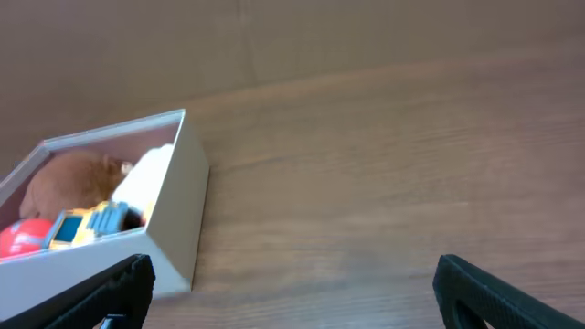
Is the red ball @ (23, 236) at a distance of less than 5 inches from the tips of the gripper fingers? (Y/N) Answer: N.
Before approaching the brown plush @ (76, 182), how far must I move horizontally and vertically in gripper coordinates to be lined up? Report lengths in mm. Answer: Move 237 millimetres to the left and 82 millimetres down.
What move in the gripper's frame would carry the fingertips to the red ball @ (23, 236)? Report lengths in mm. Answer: The TCP reaches the red ball @ (23, 236) after a tool-frame translation of 253 millimetres to the left, 107 millimetres down and 150 millimetres forward.
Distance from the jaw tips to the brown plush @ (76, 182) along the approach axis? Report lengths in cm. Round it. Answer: 21 centimetres more.
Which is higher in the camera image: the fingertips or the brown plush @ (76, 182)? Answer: In the camera image, the brown plush @ (76, 182) appears higher than the fingertips.
